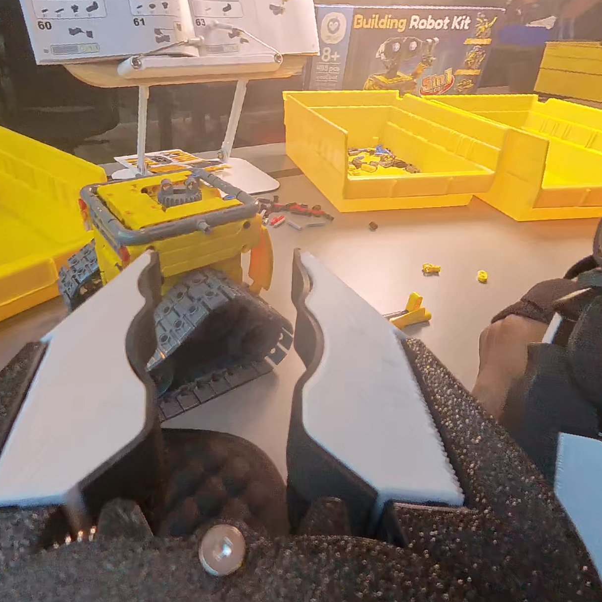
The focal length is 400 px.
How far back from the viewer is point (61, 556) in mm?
47

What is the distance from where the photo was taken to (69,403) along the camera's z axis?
0.071m

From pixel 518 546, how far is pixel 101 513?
60 millimetres

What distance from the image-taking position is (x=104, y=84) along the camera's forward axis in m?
0.410

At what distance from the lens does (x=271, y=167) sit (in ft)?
2.194

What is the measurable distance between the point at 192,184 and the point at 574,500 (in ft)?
0.793

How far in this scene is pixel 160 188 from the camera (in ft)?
0.858

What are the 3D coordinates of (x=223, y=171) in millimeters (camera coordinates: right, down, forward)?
(-131, -208, 620)

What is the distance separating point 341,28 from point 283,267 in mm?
518

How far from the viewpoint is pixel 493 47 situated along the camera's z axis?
2.795 ft

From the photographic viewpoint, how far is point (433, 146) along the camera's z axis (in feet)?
2.144

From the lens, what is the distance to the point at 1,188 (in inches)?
17.00

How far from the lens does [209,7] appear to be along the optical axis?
1.508 feet

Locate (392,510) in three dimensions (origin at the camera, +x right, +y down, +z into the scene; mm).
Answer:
(13, 32, 66)

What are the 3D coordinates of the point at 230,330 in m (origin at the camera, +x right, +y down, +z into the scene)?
(-0.052, 0.019, 0.266)
